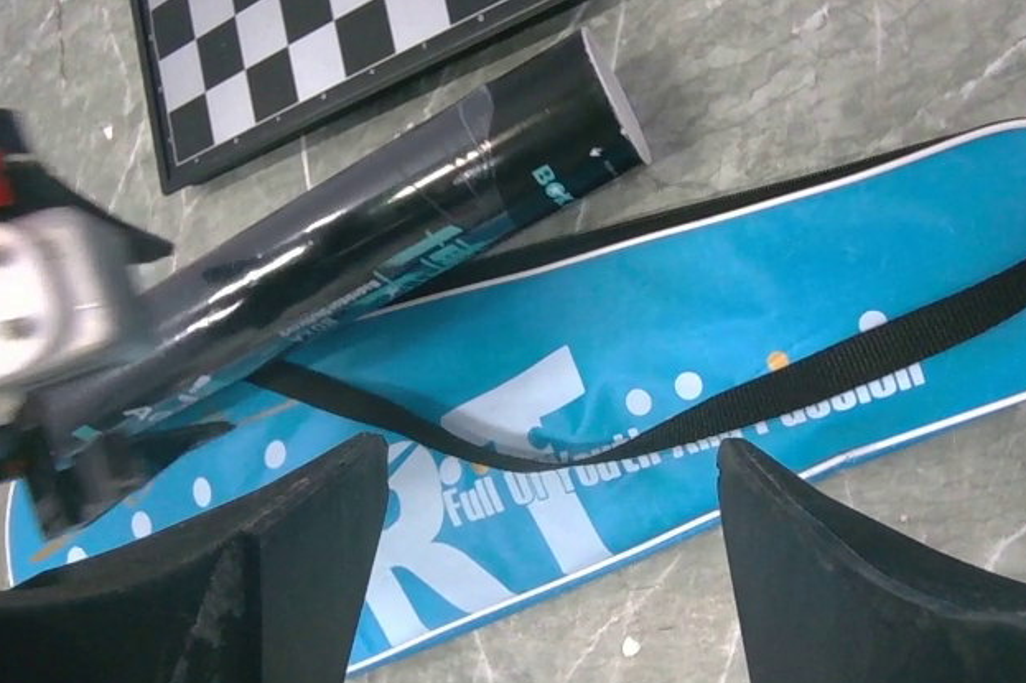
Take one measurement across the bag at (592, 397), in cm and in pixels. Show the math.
Actual size: about 15.7 cm
Opposite edges: (530, 245), (654, 548)
Size in pixels = sqrt((654 - 530)^2 + (548 - 245)^2) = 327 px
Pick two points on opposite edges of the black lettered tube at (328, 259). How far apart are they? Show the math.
Actual size: about 6.1 cm
Opposite edges: (295, 200), (359, 315)
Size in pixels = sqrt((359 - 295)^2 + (315 - 200)^2) = 132 px
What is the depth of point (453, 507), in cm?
35.4
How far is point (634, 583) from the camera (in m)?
0.355
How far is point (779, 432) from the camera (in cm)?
29.4
